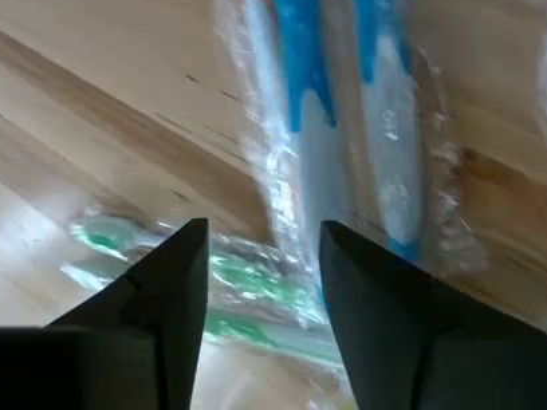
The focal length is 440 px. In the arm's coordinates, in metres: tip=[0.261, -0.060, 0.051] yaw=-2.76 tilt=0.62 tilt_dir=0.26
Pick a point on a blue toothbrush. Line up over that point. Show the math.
Blue toothbrush: at (311, 113)
Going straight down, the gripper lands at: (327, 204)
Error right in the picture: about -0.007 m
Error up in the picture: about 0.029 m
Picture right, in the arm's axes = (cos(yaw), sin(yaw)) = (cos(-2.76), sin(-2.76)) = (-0.928, -0.372)
Picture up, in the arm's axes = (-sin(yaw), cos(yaw)) = (0.372, -0.928)
Move = error right * picture right + error up * picture up = -0.007 * (-0.928, -0.372) + 0.029 * (0.372, -0.928) = (0.017, -0.024) m
Target = tip + move = (0.261, -0.060) + (0.017, -0.024) = (0.278, -0.084) m
Length of the move = sqrt(0.017^2 + (-0.024)^2) = 0.029 m
Lined up before the move (within 0.02 m)? 0.029 >= 0.02, so no
